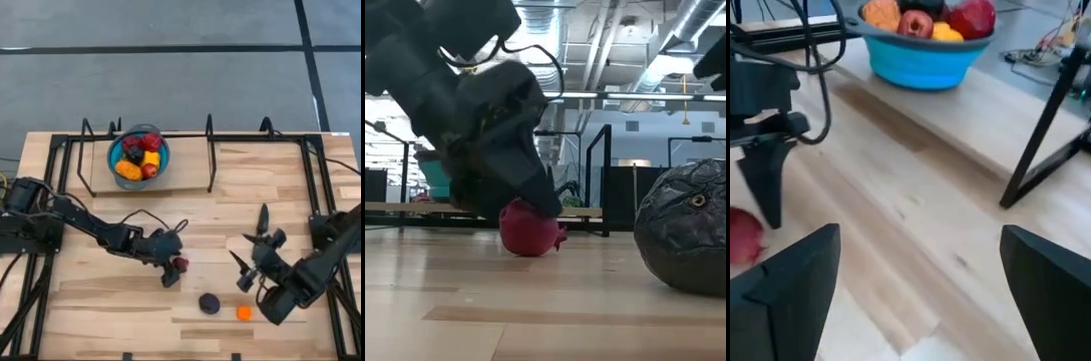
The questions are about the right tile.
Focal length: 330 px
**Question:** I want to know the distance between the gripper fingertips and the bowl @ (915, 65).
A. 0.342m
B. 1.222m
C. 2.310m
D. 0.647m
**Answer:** A

